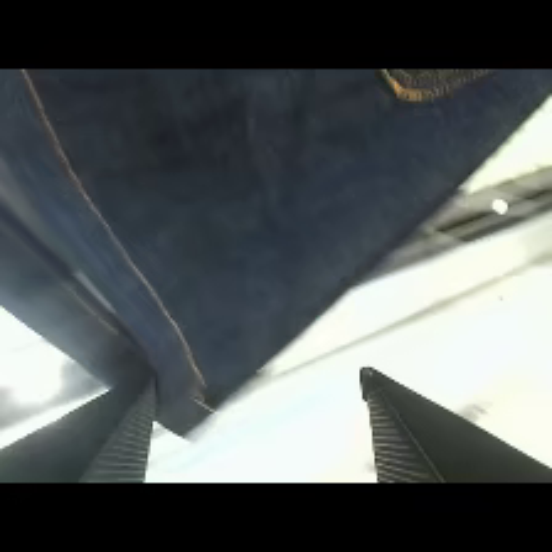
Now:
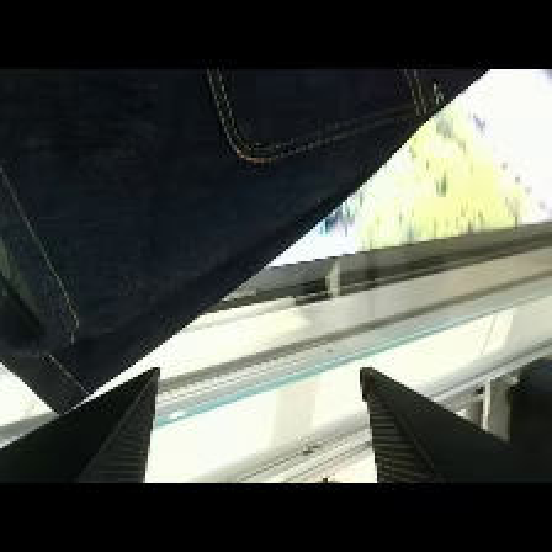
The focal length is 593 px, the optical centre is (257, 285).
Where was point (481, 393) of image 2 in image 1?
out of view
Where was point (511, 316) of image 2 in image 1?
out of view
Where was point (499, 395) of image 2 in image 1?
out of view
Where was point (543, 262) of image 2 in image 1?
out of view
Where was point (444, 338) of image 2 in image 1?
out of view
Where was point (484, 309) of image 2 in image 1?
out of view
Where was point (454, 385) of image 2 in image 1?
out of view
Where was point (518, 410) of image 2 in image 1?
out of view
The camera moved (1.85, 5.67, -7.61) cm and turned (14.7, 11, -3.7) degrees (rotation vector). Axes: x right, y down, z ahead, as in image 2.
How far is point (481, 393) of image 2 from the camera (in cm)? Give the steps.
In image 1: out of view, so can't triangulate
Depth by eye ≈ 50.2 cm
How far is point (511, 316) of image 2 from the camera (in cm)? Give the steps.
In image 1: out of view, so can't triangulate
Depth by eye ≈ 54.3 cm
